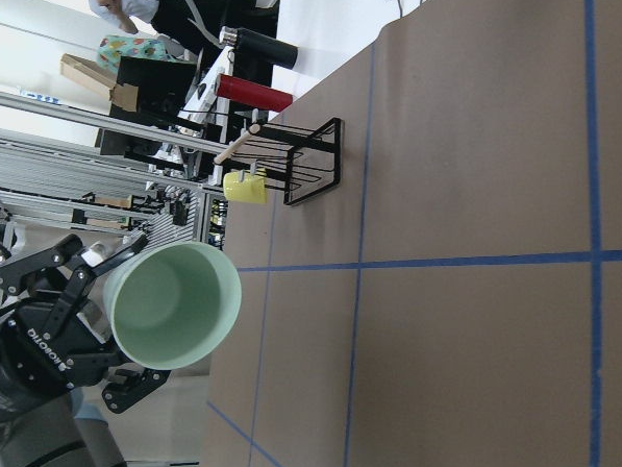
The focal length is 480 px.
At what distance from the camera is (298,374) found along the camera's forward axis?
1043mm

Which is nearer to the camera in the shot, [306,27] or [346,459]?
[346,459]

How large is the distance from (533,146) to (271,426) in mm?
881

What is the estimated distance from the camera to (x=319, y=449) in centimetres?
90.3

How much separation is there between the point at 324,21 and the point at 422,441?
128.6 cm

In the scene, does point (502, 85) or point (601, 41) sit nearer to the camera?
point (601, 41)

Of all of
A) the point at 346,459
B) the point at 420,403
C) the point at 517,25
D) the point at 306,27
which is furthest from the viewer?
the point at 306,27

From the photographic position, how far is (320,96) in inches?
47.01

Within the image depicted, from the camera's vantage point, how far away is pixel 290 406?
3.468 ft

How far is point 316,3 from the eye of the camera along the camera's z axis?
160.7 centimetres

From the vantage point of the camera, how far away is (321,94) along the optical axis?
1189 mm

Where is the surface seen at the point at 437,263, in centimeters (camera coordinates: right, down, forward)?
(17.8, 4.2, 68.1)

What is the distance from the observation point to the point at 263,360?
126.0cm

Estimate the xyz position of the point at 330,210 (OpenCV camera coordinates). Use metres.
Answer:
(0.042, -0.050, 1.027)

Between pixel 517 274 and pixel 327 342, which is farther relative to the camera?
pixel 327 342

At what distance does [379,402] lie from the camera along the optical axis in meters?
0.753

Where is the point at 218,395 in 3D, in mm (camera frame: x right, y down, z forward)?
(-302, 527, 1561)

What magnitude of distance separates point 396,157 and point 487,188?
0.764 ft

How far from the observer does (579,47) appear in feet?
1.704

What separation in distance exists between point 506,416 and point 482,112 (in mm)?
381

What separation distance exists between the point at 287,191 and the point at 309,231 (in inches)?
7.06

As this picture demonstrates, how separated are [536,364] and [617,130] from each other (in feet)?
0.813

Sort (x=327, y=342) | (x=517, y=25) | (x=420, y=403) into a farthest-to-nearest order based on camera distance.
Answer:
1. (x=327, y=342)
2. (x=420, y=403)
3. (x=517, y=25)
